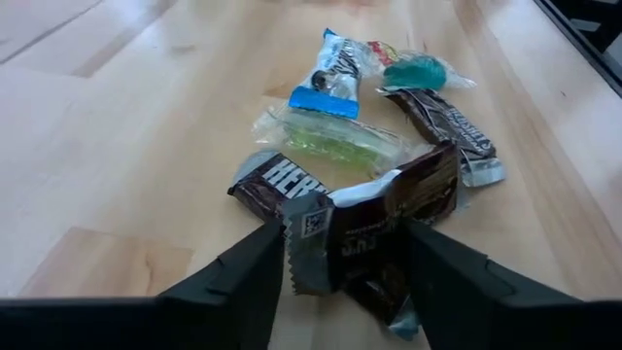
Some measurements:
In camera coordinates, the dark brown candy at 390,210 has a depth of nine centimetres.
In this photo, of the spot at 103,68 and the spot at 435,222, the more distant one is the spot at 103,68.
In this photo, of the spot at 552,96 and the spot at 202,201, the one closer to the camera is the spot at 202,201.
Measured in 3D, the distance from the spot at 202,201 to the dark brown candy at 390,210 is seven centimetres.
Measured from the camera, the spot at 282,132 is fifteen centimetres away.
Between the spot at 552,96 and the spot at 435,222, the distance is fifteen centimetres.
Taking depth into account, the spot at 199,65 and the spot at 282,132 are seven centimetres apart.
